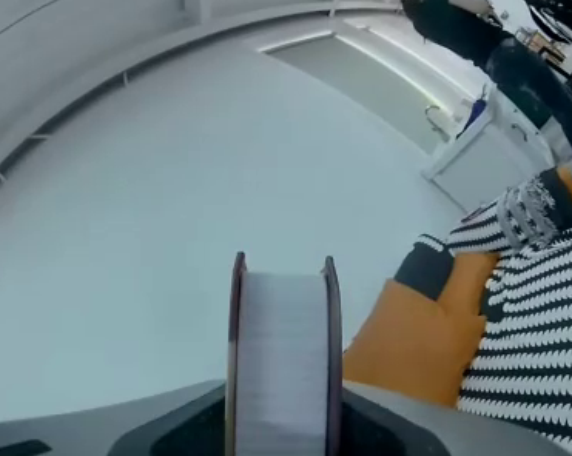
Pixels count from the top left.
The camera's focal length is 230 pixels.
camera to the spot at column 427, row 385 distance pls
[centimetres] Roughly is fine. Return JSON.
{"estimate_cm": 49}
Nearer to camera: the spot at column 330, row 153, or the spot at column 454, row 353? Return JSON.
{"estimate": "spot at column 454, row 353"}
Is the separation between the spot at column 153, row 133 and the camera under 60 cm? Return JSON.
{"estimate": false}
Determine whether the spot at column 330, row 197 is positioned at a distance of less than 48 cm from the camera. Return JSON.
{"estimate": false}
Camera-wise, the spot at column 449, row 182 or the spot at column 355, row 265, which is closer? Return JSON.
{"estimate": "spot at column 355, row 265"}
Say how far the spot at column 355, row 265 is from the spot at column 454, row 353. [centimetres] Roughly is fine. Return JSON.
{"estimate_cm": 50}
